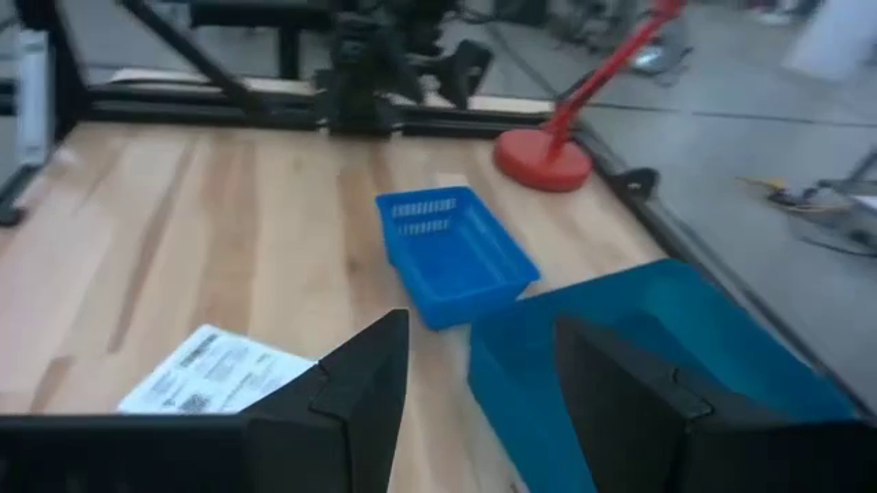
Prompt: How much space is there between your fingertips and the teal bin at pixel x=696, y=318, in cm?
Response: 41.2

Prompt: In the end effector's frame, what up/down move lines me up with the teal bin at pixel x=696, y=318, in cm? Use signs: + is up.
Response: -16.3

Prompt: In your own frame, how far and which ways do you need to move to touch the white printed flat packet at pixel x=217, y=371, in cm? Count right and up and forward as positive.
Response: [-16.5, -13.1, +16.0]

